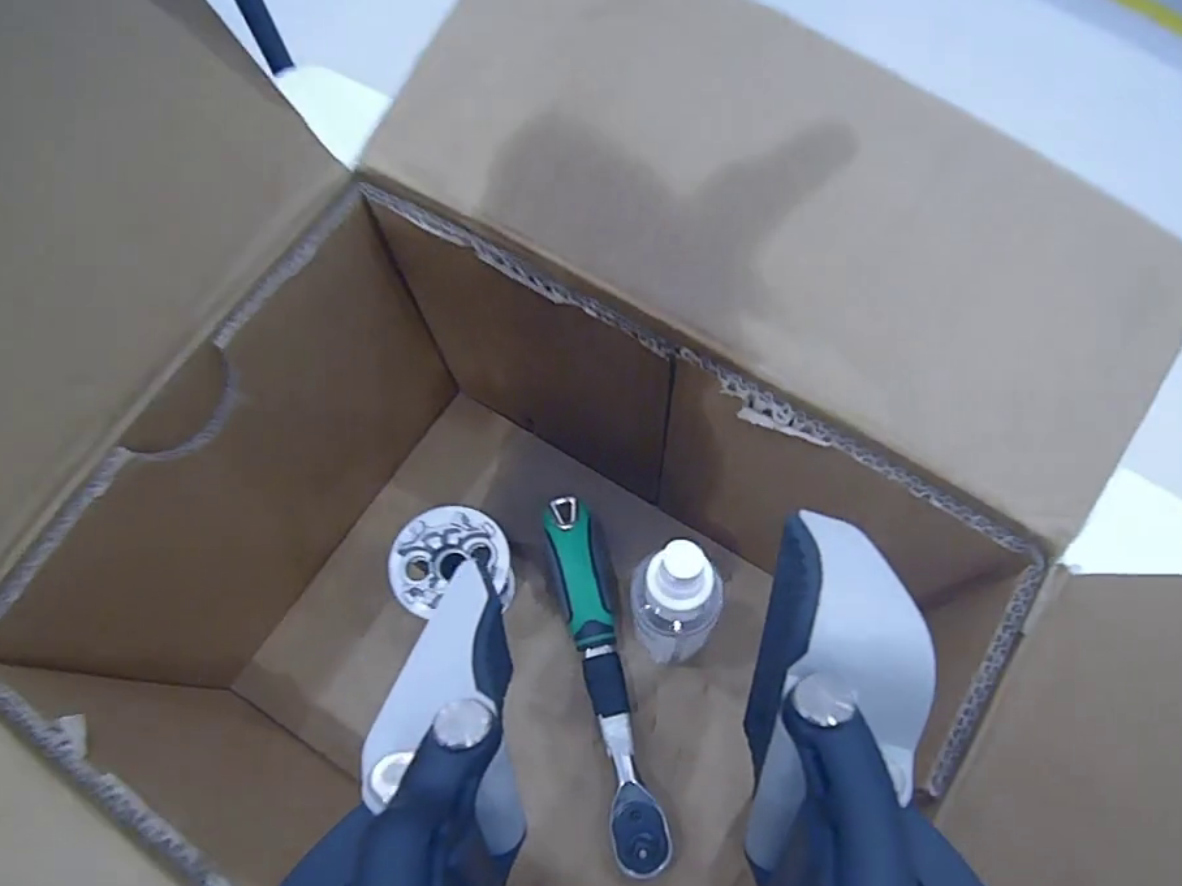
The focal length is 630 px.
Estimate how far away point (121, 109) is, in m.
0.192
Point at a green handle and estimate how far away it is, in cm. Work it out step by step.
Position in the image: (604, 683)
Opposite edges: (567, 495), (650, 878)
Size in pixels = √((650 - 567)² + (878 - 495)²) = 392 px
Real size ≈ 20.1 cm
Depth = focal length × real size / size in pixels = 630 × 20.1 / 392 = 32.3 cm
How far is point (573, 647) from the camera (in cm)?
35.2
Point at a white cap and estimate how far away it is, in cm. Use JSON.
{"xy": [673, 604], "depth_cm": 24.4}
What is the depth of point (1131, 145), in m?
1.361
